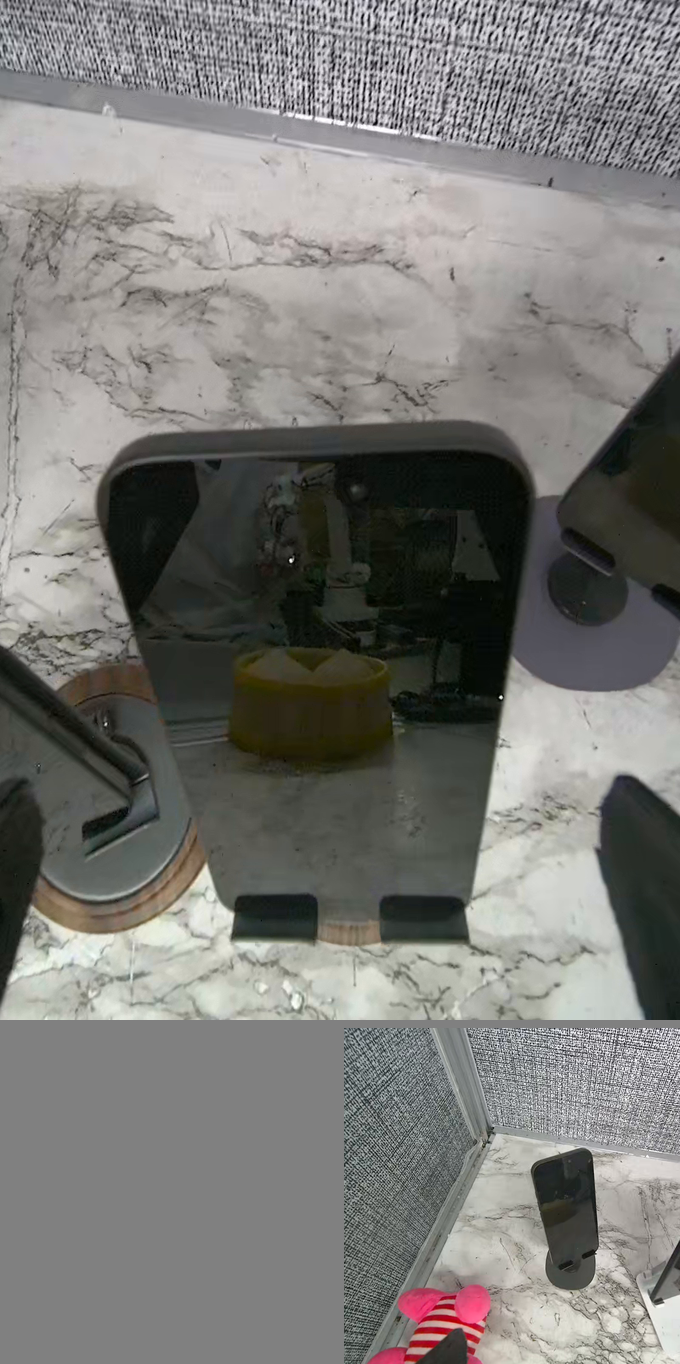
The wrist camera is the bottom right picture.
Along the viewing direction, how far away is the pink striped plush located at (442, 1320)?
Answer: roughly 0.283 m
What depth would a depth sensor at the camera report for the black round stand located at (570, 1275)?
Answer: roughly 0.341 m
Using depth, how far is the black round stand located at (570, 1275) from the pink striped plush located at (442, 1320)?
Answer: roughly 0.181 m
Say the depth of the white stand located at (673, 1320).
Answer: roughly 0.266 m
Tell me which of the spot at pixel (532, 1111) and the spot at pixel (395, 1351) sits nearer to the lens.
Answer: the spot at pixel (395, 1351)
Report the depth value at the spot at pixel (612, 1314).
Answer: roughly 0.298 m
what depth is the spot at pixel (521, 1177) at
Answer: roughly 0.472 m
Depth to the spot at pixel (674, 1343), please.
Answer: roughly 0.253 m
